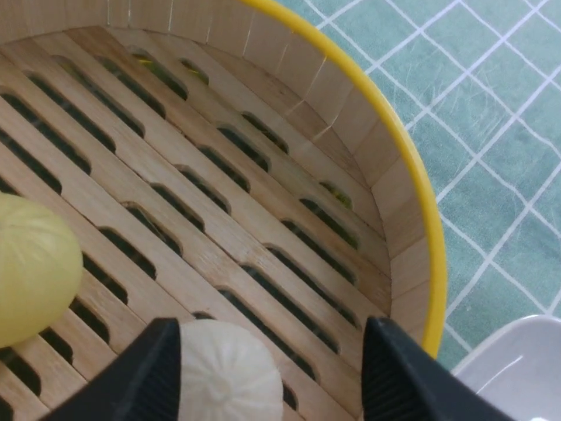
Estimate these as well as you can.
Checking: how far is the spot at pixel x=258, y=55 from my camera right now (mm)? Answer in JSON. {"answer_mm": 246}
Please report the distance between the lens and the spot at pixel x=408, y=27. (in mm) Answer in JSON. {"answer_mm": 351}
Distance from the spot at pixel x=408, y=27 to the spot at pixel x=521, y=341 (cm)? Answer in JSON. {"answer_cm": 20.8}
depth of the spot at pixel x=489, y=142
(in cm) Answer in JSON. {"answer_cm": 33.0}
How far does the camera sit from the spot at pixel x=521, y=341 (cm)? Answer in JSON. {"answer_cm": 25.2}
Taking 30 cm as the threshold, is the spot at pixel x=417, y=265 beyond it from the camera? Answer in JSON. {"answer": false}
